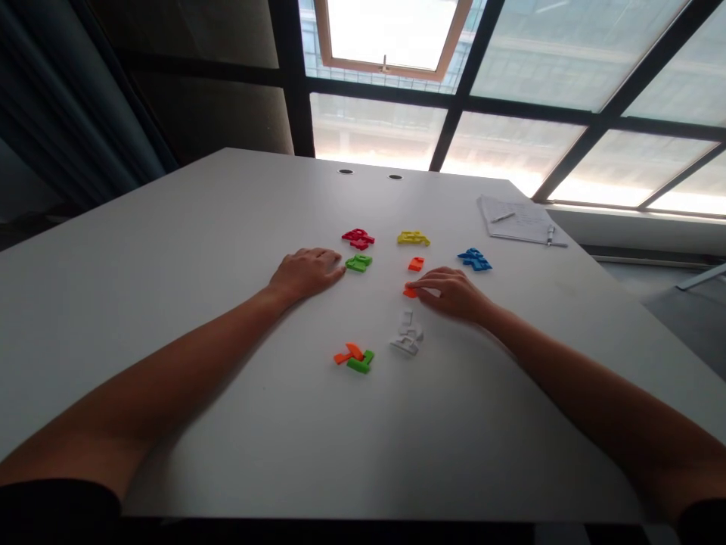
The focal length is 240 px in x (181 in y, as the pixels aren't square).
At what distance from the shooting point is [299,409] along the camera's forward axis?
0.292 m

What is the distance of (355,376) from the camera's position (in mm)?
319

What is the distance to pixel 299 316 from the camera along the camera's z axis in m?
0.378

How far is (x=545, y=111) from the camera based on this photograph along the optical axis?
1202mm

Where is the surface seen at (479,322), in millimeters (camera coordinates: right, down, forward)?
(175, 100, 344)

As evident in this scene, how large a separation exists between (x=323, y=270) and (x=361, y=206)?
0.588 metres

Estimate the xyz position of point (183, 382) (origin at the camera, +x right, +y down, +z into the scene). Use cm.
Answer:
(-20.4, 16.6, 28.5)

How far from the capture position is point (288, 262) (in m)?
0.431

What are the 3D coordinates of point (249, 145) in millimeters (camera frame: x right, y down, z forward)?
(-660, -995, 1436)

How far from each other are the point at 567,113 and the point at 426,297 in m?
1.774

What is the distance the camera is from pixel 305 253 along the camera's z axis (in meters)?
0.452

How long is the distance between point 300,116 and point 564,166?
5.520ft

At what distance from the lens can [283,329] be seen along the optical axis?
0.358 m

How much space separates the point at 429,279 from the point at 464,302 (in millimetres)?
75

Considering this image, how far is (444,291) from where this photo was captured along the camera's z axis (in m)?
0.373

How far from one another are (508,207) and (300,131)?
126.9 centimetres

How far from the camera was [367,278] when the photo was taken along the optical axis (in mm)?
469
